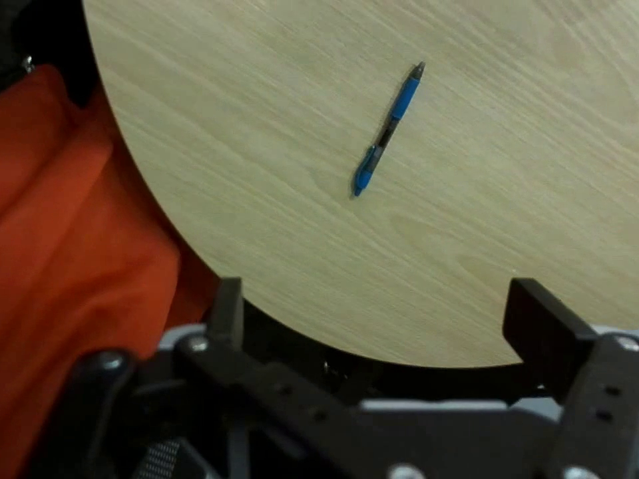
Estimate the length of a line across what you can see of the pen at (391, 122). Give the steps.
Physical size ≈ 14.3 cm
Endpoints: (352, 195), (424, 62)
Apparent size = √((424 - 352)² + (195 - 62)²) = 151 px
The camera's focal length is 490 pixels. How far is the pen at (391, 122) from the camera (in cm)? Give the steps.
Distance = focal length · physical size / apparent size = 490 · 14.3 / 151 = 46.4 cm
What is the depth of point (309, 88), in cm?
44.8
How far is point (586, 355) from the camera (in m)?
0.12
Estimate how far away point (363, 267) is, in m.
0.58
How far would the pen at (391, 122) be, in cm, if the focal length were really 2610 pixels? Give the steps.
Distance = focal length · physical size / apparent size = 2610 · 14.3 / 151 = 247.2 cm
